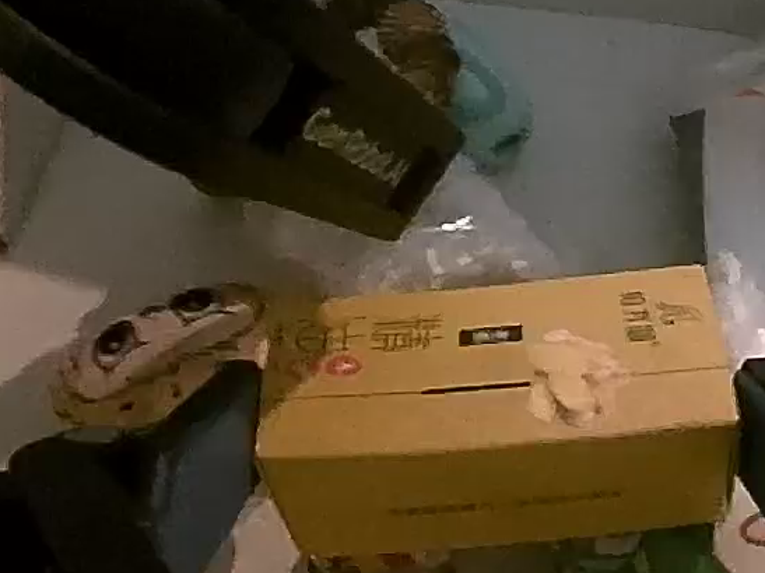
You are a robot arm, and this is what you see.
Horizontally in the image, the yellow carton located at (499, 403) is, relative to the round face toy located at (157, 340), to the right.
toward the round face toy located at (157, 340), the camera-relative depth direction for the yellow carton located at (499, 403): farther
